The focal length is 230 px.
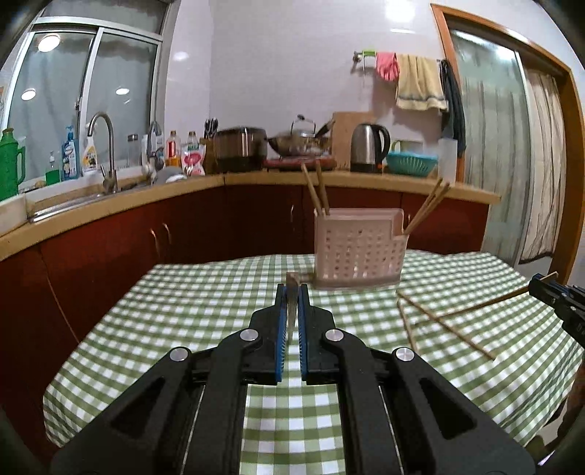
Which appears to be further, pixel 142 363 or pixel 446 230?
pixel 446 230

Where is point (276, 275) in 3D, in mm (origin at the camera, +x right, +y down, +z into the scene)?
(-34, 85, 481)

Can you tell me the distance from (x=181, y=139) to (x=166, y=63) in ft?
2.103

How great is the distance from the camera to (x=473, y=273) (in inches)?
16.93

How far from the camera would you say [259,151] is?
106.5cm

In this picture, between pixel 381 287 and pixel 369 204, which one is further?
pixel 369 204

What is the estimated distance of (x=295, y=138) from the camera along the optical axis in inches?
36.93

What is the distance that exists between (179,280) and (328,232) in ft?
1.107

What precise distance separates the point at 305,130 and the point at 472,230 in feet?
2.610

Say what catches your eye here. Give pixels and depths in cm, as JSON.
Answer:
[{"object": "checked table", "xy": [205, 311], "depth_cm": 35.3}]

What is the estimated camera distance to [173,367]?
5.4 centimetres

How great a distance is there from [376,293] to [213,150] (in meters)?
1.120

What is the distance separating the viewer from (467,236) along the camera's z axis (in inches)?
25.67

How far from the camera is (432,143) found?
103.3 cm

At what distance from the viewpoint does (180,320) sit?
1.061 feet

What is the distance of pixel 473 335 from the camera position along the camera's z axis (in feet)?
0.813

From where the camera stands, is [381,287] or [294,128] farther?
[294,128]

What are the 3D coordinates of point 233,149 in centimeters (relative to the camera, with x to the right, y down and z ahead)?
(-28.3, -41.1, 99.2)
